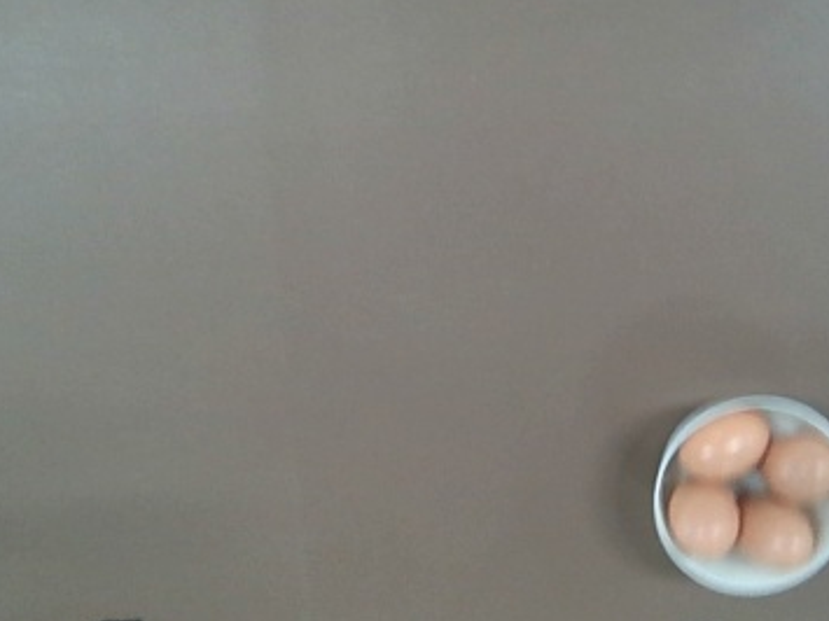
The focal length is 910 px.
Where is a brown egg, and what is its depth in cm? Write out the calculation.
Pixel: (722, 451)
Opposite edges: (685, 469), (768, 427)
Apparent size = sqrt((768 - 685)^2 + (469 - 427)^2) = 93 px
Real size: about 5.6 cm
Depth = focal length * real size / apparent size = 910 * 5.6 / 93 = 54.8 cm
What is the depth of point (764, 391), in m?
0.56
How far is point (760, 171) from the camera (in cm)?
54.0
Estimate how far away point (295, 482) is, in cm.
58.0
